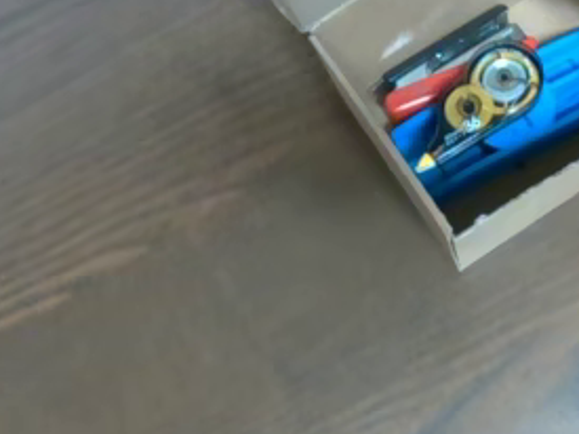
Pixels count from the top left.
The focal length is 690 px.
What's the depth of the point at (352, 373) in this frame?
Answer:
Its depth is about 41.8 centimeters.
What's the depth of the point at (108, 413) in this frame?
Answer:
Its depth is about 45.9 centimeters.
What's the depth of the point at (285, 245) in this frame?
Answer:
Its depth is about 45.1 centimeters.
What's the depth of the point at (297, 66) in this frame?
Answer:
Its depth is about 48.0 centimeters.
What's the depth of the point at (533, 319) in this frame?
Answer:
Its depth is about 39.2 centimeters.
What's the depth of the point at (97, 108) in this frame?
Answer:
Its depth is about 51.7 centimeters.
